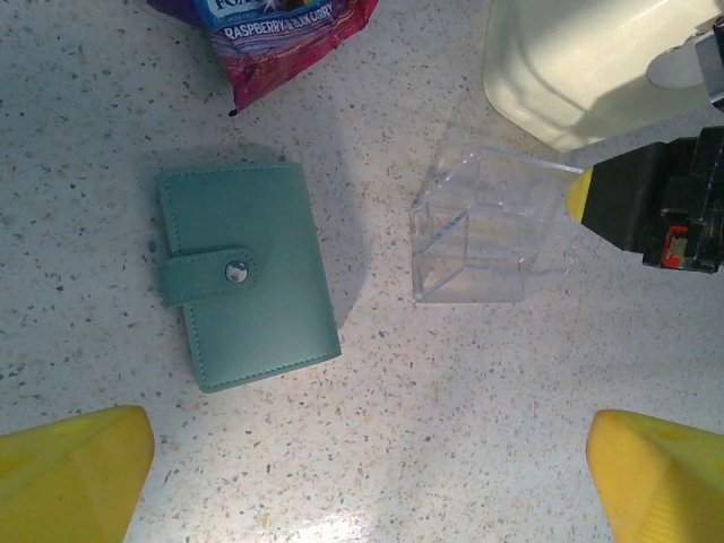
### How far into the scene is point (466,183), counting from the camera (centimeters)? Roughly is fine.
32

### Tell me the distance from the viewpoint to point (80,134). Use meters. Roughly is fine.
0.20

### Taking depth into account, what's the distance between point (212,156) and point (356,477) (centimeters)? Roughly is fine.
19

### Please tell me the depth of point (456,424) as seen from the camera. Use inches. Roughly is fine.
11

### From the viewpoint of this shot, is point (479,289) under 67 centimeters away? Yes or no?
Yes.

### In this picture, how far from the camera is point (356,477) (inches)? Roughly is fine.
10

